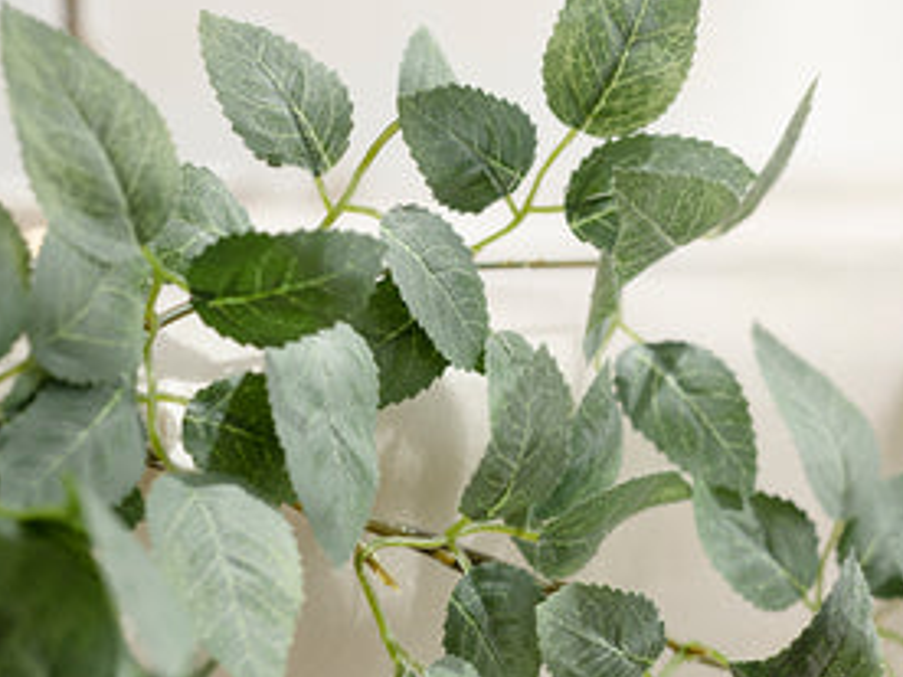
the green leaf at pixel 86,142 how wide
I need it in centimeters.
3.1 cm
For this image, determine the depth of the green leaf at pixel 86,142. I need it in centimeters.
64.5 cm
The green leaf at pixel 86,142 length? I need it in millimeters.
60 mm
